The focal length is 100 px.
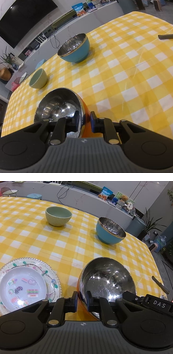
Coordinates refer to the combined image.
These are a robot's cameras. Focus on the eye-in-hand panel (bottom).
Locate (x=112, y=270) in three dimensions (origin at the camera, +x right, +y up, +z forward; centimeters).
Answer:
(5.6, -0.6, 21.0)

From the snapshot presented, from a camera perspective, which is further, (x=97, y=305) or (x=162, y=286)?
(x=162, y=286)

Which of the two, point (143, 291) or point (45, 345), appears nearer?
point (45, 345)

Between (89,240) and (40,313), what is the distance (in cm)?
32.2

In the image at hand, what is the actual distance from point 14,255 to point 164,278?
2.120 meters

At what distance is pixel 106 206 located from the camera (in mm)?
1393

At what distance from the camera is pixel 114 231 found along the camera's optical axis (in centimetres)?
38.9

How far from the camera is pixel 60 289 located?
0.641ft

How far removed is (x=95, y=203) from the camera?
1369 millimetres

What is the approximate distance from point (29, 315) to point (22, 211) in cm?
44.1

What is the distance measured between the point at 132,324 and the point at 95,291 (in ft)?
0.449

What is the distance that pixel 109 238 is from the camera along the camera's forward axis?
34.2 centimetres

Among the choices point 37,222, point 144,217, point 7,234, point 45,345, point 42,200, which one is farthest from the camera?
point 144,217

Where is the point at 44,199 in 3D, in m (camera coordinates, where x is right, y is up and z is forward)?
(-0.691, 1.143, 1.276)

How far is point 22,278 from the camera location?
0.561 feet

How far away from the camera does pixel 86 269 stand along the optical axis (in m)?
0.172

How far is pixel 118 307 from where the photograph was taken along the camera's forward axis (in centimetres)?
8.5
